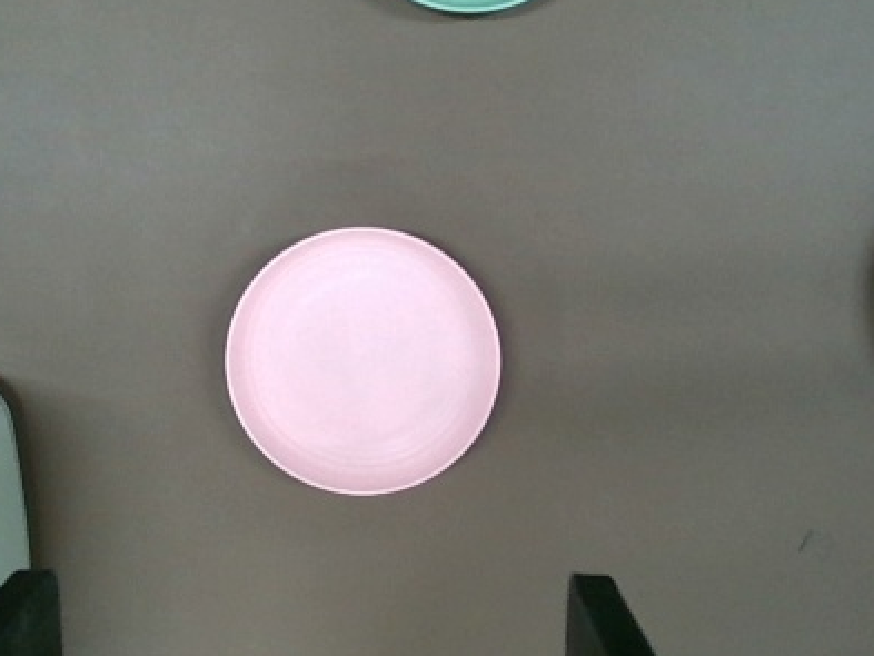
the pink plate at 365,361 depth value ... 64.1 cm.
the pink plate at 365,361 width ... 20.1 cm.
